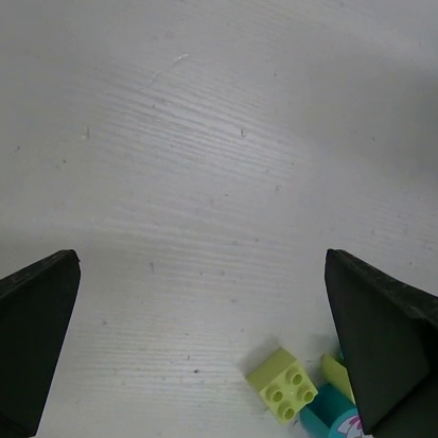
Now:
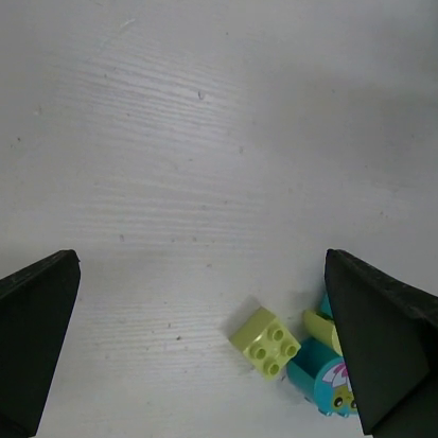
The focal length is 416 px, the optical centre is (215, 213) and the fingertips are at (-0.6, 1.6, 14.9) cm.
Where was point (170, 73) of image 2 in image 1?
[215, 109]
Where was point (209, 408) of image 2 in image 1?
out of view
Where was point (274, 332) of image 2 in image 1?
[293, 375]
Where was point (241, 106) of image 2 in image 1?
[281, 146]
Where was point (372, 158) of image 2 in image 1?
[406, 208]
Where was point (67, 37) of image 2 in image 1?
[121, 66]
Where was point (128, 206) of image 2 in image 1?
[162, 235]
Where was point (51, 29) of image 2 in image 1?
[107, 57]
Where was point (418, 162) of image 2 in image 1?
out of view
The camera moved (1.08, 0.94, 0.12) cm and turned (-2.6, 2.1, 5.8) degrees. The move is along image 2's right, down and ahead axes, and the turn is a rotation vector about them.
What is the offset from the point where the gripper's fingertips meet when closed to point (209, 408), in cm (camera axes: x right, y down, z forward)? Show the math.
Match in image 1: out of view, so can't triangulate
Depth ≈ 27.3 cm
Right of the camera = (x - centre x) · depth / focal length = (209 - 215) · 27.3 / 416 = -0.4 cm
Down from the camera = (y - centre y) · depth / focal length = (408 - 213) · 27.3 / 416 = 12.8 cm
From the fingertips = (right, down, depth) - fingertips = (-0.4, 12.8, 27.3) - (-0.6, 1.6, 14.9) = (0.2, 11.2, 12.4) cm
Would closing now pinch that exact spot? no
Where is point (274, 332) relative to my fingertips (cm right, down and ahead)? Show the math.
Match in image 1: (293, 375)
Lens distortion: small
Corrected for the turn = (293, 375) rotated by (2.6, -2.1, -5.8) degrees = (291, 345)
Disparity in x = 291 - 274 = 17 px
Pixels from centre = 291 - 215 = 76 px
Depth = (focal length · move right - pixels from centre · move ahead) / disparity = (416 · 1.08 - 76 · 0.12) / 17 = (449.28 - 9.12) / 17 = 440.16 / 17 = 25.9 cm
Right of the camera = (x - centre x) · depth / focal length = (274 - 215) · 25.9 / 416 = 3.7 cm
Down from the camera = (y - centre y) · depth / focal length = (332 - 213) · 25.9 / 416 = 7.4 cm
From the fingertips = (right, down, depth) - fingertips = (3.7, 7.4, 25.9) - (-0.6, 1.6, 14.9) = (4.3, 5.8, 11.0) cm
Would closing now pinch that exact spot? no
